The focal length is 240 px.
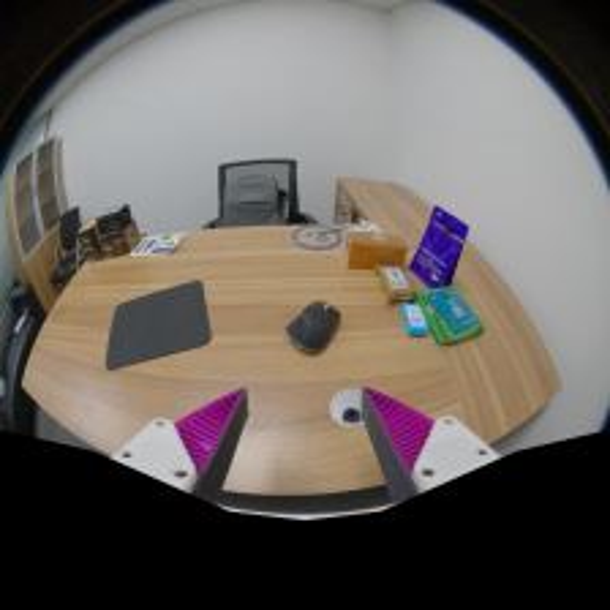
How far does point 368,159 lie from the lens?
1552 millimetres

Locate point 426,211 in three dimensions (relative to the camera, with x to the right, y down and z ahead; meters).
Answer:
(0.614, -0.472, 1.035)

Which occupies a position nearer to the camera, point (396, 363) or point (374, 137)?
point (396, 363)

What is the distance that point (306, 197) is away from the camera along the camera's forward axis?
5.787 feet

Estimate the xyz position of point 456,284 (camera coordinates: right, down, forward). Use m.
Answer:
(0.432, -0.055, 0.584)

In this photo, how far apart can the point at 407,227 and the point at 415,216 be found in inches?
7.07

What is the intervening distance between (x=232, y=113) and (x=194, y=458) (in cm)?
193.0

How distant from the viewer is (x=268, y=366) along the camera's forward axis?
39.1 centimetres

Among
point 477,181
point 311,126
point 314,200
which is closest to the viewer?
point 477,181

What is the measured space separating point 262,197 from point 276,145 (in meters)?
0.766

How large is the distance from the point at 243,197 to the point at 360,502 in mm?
1493

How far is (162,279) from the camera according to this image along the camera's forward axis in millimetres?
556

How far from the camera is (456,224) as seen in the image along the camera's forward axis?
0.456m

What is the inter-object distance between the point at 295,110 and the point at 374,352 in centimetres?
172.4

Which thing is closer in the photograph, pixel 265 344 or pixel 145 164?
pixel 265 344

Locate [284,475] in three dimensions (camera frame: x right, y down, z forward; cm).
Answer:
(-2.8, 23.1, 25.9)

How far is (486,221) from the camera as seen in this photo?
0.710 metres

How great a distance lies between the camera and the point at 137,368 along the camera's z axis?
357mm

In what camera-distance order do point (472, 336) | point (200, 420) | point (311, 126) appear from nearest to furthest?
1. point (200, 420)
2. point (472, 336)
3. point (311, 126)

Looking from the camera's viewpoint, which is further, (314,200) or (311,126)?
(314,200)

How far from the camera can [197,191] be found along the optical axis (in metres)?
1.647

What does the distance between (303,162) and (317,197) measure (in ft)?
1.032

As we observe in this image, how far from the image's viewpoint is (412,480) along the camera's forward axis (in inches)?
2.39
